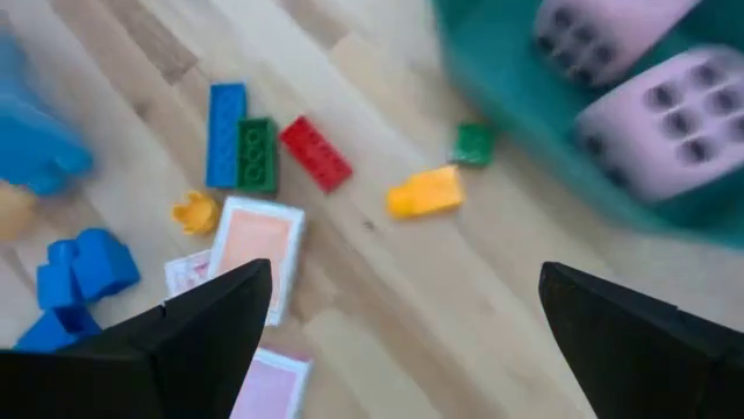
1. To approach the red block at <314, 151> from the side facing the green block at <472, 142>, do I come in from the left or right, in the camera view?
Options: left | right
right
2. The gripper is over the red block at <314, 151> and must go to the green block at <472, 142>. Which way across the image should it move, right or left?
Options: left | right
right
